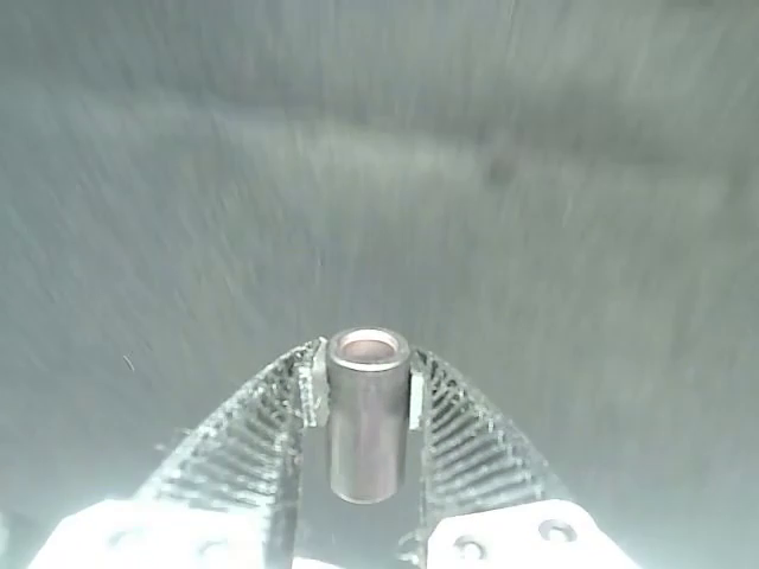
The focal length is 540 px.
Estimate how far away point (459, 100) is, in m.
0.208
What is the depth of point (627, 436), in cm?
21.7
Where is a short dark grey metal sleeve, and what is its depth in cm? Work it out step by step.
Location: (359, 473)
Opposite edges: (329, 416), (408, 416)
Size in pixels = 408 − 329 = 79 px
Physical size ≈ 1.9 cm
Depth = focal length × physical size / size in pixels = 540 × 1.9 / 79 = 13.0 cm
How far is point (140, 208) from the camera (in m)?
0.262
